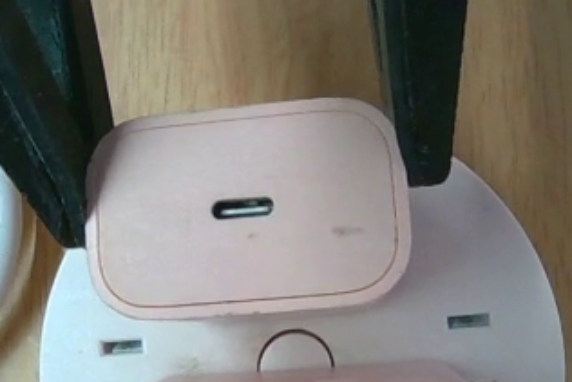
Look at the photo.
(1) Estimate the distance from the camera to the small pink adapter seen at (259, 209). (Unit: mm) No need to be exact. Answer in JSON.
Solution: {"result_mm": 94}
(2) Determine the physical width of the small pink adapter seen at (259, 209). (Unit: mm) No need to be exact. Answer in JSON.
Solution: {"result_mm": 26}
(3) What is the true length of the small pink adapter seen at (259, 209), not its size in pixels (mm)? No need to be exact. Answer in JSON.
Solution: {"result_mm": 42}
